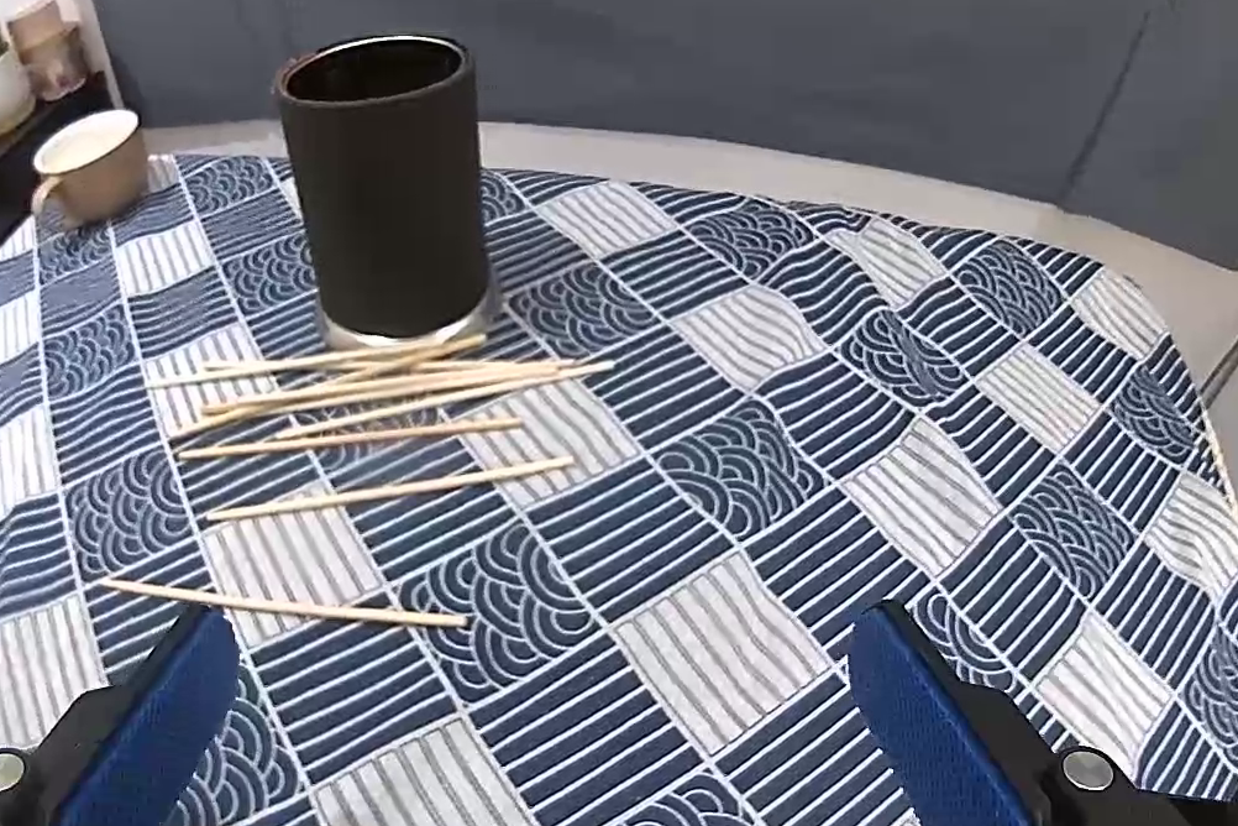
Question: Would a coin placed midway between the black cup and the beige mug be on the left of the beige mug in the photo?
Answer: no

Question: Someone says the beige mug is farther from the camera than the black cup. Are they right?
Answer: yes

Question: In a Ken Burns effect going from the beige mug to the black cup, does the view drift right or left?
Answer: right

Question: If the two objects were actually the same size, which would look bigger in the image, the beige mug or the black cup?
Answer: the black cup

